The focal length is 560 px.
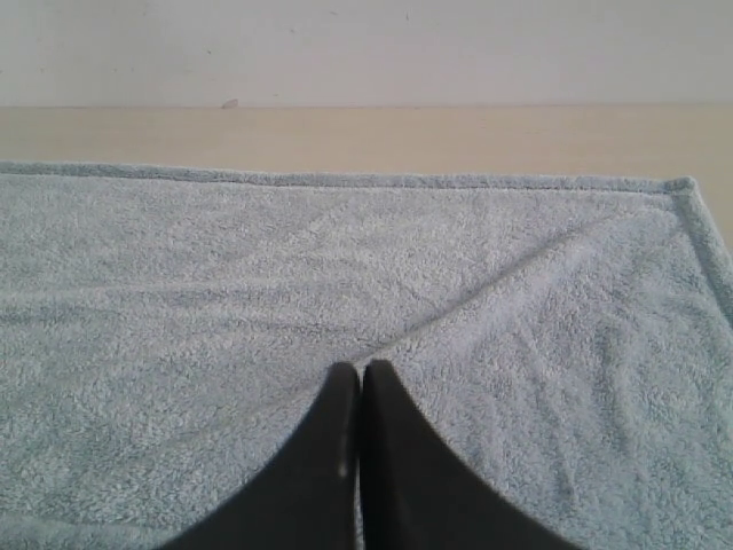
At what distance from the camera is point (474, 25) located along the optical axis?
22.81 inches

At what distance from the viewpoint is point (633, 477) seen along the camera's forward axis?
273 mm

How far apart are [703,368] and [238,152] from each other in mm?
429

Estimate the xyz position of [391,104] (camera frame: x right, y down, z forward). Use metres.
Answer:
(0.030, -0.167, 0.639)

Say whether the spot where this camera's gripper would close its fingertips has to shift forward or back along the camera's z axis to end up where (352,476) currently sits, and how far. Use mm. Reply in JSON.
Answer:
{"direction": "back", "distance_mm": 43}

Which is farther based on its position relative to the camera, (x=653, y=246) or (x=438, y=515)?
(x=653, y=246)

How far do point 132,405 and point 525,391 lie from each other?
0.714 feet

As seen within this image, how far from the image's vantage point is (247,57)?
61.4 centimetres

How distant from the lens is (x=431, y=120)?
2.004ft

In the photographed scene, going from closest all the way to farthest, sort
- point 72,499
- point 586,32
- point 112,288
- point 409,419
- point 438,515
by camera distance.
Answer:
point 438,515 → point 409,419 → point 72,499 → point 112,288 → point 586,32

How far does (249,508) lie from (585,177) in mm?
483

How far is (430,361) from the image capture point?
33.3 cm

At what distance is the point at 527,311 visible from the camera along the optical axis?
1.201 ft

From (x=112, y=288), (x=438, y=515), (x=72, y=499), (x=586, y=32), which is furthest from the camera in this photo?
(x=586, y=32)

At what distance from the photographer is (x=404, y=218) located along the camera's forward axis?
0.457 meters

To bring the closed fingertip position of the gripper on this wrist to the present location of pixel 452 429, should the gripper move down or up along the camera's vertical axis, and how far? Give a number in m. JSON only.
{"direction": "down", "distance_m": 0.061}

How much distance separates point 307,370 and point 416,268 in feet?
0.382

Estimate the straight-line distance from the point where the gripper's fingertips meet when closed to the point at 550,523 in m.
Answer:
0.184

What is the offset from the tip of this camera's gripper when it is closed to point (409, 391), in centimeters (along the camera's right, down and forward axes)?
(2.6, 4.6, 19.7)

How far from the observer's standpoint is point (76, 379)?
1.075 ft

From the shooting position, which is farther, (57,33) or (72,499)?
(57,33)

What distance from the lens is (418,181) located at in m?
0.496

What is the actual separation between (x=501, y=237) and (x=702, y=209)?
0.168m

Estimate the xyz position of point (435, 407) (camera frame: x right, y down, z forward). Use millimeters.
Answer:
(39, 84, 308)

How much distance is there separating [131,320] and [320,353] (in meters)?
0.127

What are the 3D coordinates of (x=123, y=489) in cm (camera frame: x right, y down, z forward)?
(-11.6, 11.4, 27.5)

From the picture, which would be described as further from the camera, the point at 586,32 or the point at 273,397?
the point at 586,32
